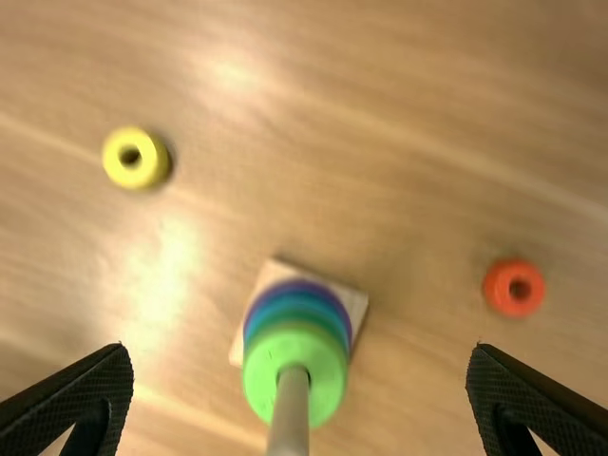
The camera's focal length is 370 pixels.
**Question:** Okay, the upright peg @ (290,414) versus the spot at pixel (553,408): which one's closer to the camera?
**Answer:** the spot at pixel (553,408)

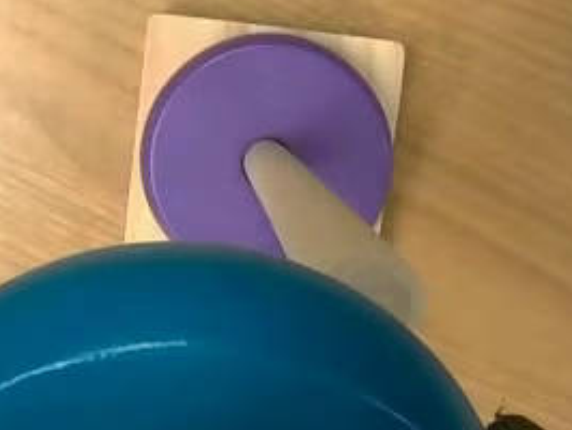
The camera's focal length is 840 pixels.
**Question:** Okay, the spot at pixel (334,317) versus the spot at pixel (91,95): which one's closer to the camera?
**Answer:** the spot at pixel (334,317)

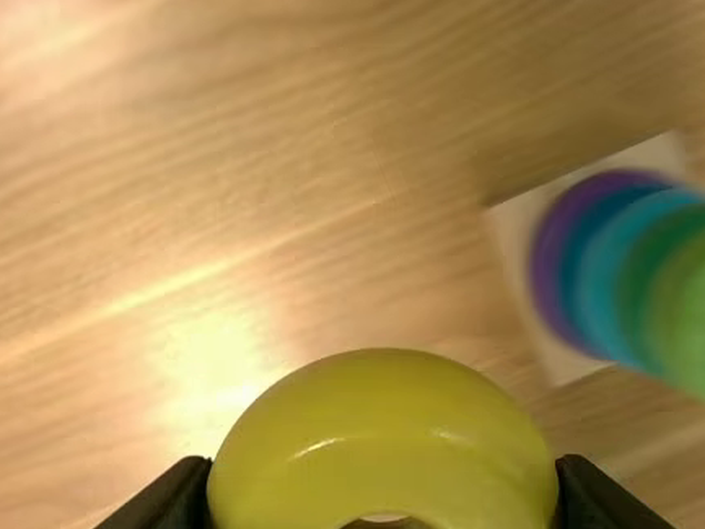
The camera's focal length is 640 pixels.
**Question:** Okay, the spot at pixel (93,292) versus the spot at pixel (495,498): which one's closer to the camera?
**Answer:** the spot at pixel (495,498)

